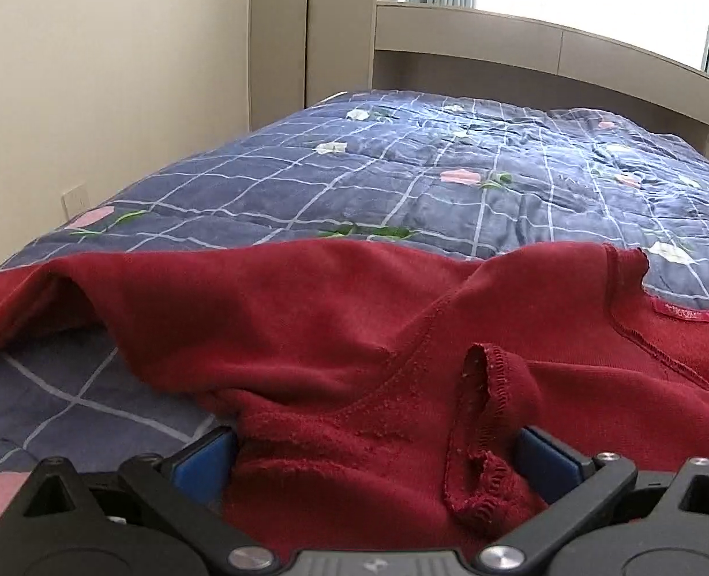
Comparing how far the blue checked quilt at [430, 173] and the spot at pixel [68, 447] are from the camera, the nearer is the spot at pixel [68, 447].
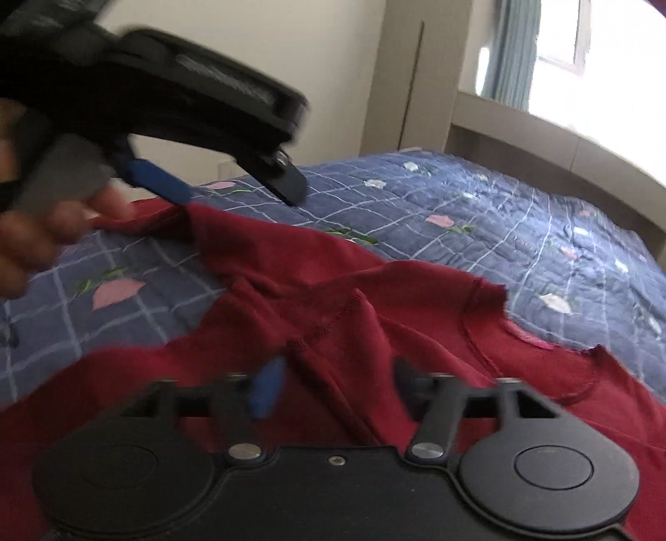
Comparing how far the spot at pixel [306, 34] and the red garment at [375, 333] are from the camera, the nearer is the red garment at [375, 333].
